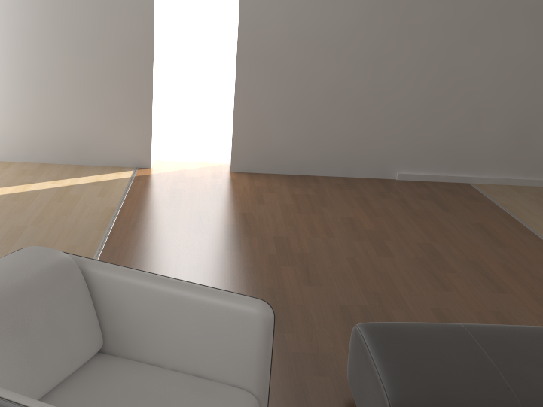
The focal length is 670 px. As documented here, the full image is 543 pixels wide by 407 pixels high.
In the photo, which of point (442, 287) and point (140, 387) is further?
point (442, 287)

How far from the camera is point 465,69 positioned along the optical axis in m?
5.83

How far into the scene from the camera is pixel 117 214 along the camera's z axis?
4.63m

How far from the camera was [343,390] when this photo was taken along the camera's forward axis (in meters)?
2.78

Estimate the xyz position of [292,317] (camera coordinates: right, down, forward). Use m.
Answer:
(0.10, 0.57, 3.36)

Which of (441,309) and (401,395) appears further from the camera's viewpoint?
(441,309)

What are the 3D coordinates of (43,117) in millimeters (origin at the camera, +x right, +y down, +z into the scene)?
(-1971, -741, 5660)

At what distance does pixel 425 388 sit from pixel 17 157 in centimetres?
458

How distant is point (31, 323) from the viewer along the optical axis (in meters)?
1.89

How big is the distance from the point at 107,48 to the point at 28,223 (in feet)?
6.20

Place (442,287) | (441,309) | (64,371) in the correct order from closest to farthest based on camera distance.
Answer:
(64,371) → (441,309) → (442,287)

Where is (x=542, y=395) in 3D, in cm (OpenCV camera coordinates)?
(87, 62, 222)

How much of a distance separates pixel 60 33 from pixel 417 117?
3.15 m

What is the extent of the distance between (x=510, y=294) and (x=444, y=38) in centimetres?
270

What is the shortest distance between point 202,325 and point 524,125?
4.79 m

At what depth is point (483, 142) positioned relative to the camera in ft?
19.8

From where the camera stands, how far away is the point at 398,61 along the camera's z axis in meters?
5.76

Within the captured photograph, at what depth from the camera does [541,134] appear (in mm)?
6068

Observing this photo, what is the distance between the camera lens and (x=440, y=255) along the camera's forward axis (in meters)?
4.33

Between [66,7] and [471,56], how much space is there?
3450 mm

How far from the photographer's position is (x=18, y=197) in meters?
4.83

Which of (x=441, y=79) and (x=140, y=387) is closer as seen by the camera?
(x=140, y=387)

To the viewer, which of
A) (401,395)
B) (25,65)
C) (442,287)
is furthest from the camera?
(25,65)
